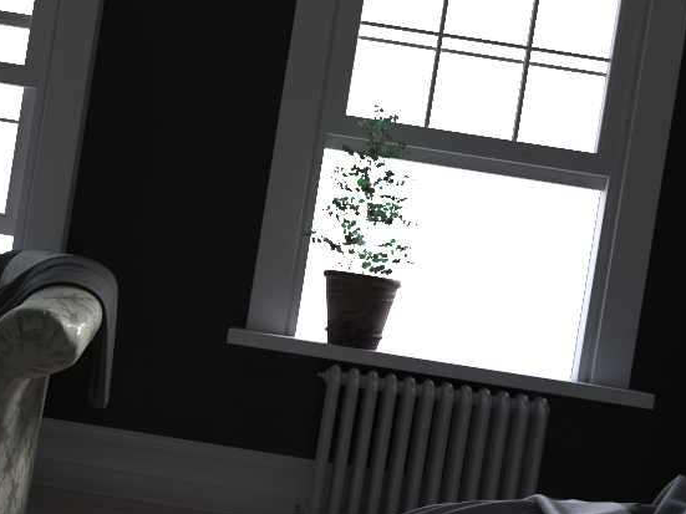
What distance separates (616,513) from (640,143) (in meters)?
3.05

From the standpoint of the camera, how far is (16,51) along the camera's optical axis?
5260 mm

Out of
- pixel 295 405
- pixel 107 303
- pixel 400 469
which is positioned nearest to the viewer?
pixel 107 303

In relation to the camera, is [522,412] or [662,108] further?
[662,108]

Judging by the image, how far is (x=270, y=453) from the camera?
5360 mm

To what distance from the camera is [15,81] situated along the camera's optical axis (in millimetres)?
5228

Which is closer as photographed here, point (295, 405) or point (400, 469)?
point (400, 469)

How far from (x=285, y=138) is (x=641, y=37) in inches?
69.7

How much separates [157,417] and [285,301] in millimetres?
859

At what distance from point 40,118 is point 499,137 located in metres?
2.21

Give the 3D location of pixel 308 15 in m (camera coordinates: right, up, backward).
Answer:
(-0.17, 1.14, -5.29)

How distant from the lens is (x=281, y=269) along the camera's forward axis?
5254 mm

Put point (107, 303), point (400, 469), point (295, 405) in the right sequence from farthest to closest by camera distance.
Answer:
point (295, 405), point (400, 469), point (107, 303)

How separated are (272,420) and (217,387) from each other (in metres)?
0.31

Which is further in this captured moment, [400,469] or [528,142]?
[528,142]

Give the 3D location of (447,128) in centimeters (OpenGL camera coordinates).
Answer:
(50, 61, -538)

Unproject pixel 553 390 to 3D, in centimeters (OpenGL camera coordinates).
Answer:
(97, -62, -516)

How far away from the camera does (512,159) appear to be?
5.37 meters

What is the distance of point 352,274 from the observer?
16.6ft

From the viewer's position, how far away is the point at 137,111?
17.6 feet

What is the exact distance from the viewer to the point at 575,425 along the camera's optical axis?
5.46 m

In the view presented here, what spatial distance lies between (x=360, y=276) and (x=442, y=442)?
2.75 ft

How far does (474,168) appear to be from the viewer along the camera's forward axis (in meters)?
5.41
